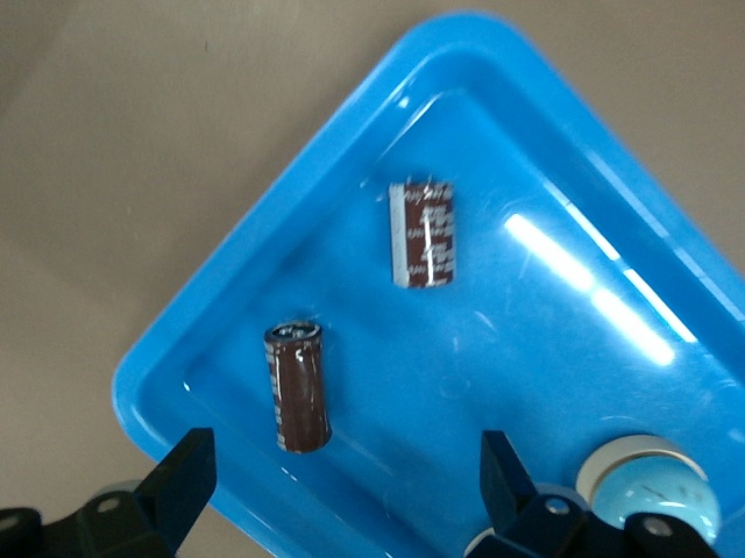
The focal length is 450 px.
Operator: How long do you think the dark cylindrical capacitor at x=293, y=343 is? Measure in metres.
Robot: My estimate is 0.065 metres.
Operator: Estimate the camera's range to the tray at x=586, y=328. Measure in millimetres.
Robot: That's 233 millimetres.
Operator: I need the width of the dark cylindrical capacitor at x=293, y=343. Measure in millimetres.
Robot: I'd estimate 24 millimetres.
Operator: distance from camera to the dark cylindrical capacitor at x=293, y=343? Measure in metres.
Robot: It's 0.215 metres away.
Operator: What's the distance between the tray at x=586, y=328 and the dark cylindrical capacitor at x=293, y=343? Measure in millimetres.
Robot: Estimated: 149 millimetres.
